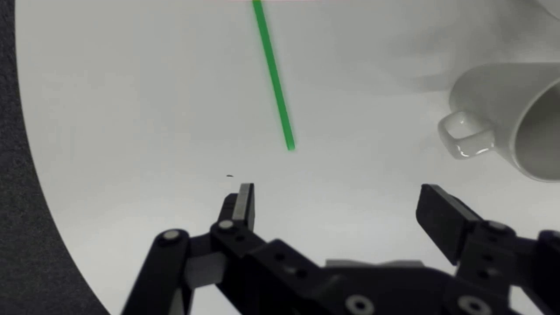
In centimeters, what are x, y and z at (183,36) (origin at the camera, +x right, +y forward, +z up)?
(-8.6, 28.0, 11.2)

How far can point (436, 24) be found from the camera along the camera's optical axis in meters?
0.275

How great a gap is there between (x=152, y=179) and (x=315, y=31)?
0.776 feet

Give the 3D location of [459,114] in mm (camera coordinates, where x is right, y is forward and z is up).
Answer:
(170, 277, 39)

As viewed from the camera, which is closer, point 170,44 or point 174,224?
point 170,44

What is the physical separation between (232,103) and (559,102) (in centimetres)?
28.1

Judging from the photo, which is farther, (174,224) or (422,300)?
(174,224)

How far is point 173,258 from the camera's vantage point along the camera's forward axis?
9.5cm

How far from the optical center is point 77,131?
1.053 ft

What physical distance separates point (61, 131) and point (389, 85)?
347mm

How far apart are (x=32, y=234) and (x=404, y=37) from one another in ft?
5.908

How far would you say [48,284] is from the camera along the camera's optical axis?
5.180ft

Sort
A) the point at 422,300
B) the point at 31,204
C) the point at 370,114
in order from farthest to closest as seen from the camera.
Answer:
the point at 31,204
the point at 370,114
the point at 422,300

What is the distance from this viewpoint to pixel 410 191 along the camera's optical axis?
1.141 feet

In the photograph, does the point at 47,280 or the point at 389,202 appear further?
the point at 47,280

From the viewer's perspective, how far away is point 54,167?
1.117 ft

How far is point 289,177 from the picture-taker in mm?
341

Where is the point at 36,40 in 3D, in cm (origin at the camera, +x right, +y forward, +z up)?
(-22.5, 28.3, 11.0)

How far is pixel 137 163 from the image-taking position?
0.336m

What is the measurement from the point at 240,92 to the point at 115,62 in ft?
0.406

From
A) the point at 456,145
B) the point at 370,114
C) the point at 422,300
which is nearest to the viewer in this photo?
the point at 422,300

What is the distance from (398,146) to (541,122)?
4.61 inches

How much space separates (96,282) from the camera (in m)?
0.414
